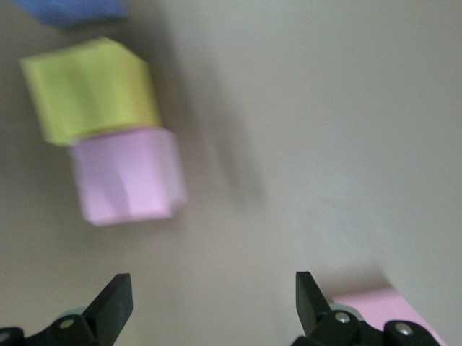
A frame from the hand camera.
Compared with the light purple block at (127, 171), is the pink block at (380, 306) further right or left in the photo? Right.
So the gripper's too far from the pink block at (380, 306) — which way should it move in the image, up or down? Down.
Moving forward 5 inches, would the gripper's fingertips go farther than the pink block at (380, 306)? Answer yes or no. Yes.
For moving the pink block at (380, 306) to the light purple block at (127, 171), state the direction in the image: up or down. Up.
